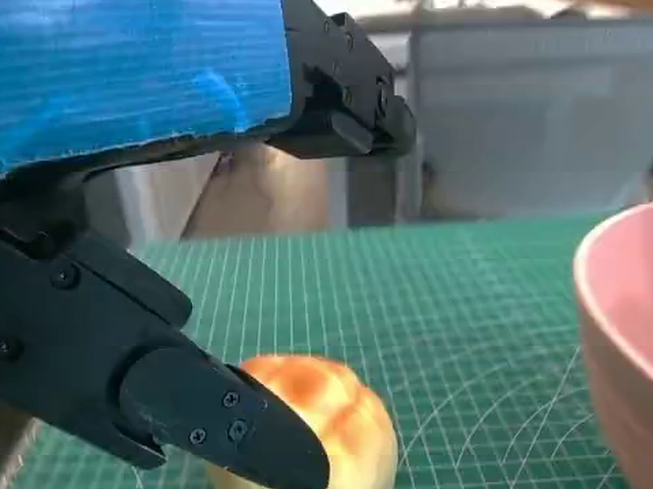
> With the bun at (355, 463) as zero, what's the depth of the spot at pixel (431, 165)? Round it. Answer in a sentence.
The spot at pixel (431, 165) sits 87 cm further back.
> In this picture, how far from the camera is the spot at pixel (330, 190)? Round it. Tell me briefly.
Roughly 152 cm from the viewpoint.
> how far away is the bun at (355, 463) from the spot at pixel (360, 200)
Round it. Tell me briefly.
Roughly 128 cm.
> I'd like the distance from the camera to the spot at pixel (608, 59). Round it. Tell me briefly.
Roughly 86 cm from the viewpoint.
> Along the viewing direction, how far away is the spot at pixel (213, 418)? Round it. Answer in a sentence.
It's 9 cm away.
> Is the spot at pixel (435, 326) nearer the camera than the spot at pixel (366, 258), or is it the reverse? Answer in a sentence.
The spot at pixel (435, 326) is nearer.
